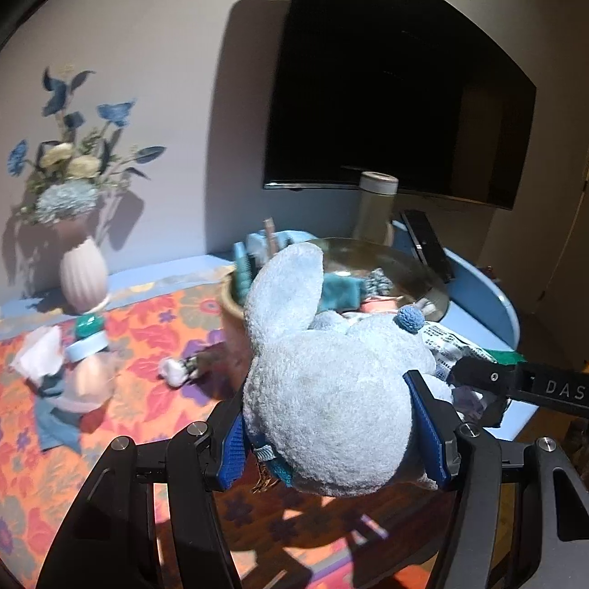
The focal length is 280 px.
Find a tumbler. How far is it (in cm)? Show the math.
Location: (376, 204)
Endpoints: (358, 205), (392, 210)
Apparent span = sqrt((392 - 358)^2 + (210 - 205)^2) = 34 px
True span ≈ 6.4 cm
Depth = focal length * true span / apparent span = 280 * 6.4 / 34 = 52.7 cm
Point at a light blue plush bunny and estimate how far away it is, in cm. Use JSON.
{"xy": [330, 399], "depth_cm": 7.9}
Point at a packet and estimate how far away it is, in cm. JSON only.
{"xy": [448, 349], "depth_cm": 18.1}
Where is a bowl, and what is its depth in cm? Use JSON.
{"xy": [407, 267], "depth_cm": 50.8}
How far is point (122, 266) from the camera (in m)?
0.45
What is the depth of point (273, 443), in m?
0.07
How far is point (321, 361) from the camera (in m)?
0.09
